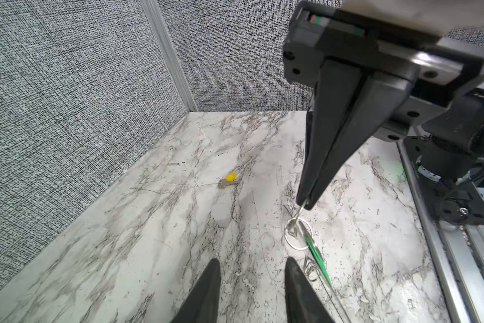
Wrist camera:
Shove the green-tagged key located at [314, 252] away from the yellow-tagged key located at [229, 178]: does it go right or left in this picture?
right
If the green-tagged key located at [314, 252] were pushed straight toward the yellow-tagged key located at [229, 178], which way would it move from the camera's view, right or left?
left
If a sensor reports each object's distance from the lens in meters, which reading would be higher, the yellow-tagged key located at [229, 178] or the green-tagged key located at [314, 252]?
the yellow-tagged key
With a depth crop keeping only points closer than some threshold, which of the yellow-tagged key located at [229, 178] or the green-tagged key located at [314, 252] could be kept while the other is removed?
the green-tagged key
